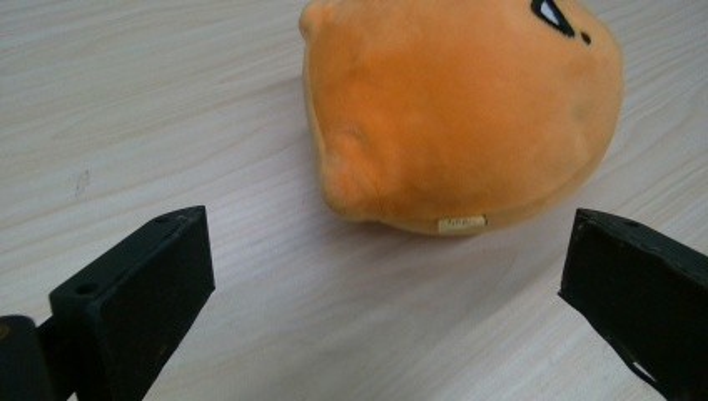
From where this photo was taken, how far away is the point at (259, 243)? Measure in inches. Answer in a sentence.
The depth of the point at (259, 243) is 7.4 inches.
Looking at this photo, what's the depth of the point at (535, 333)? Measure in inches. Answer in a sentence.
Measured from the camera, the point at (535, 333) is 6.9 inches away.
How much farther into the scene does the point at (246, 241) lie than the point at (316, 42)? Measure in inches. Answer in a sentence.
From the camera, the point at (246, 241) is more distant than the point at (316, 42) by 1.2 inches.
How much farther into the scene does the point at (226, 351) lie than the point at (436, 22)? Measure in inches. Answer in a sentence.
The front-to-back separation from the point at (436, 22) back to the point at (226, 351) is 1.3 inches.
